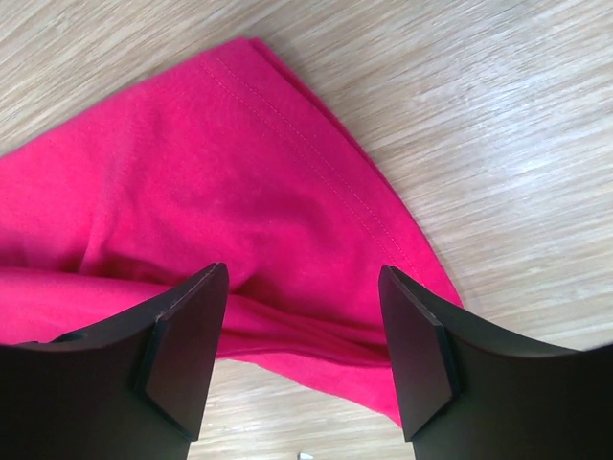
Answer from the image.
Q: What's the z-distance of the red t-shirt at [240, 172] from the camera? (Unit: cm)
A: 18.1 centimetres.
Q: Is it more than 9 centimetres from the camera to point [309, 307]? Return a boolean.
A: True
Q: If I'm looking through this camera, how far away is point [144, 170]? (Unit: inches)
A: 7.5 inches.
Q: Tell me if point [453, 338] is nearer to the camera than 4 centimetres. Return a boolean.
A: False
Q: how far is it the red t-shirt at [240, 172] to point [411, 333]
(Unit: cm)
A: Roughly 11.3 centimetres in a straight line.
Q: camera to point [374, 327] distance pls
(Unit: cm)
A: Maybe 20.8 centimetres.
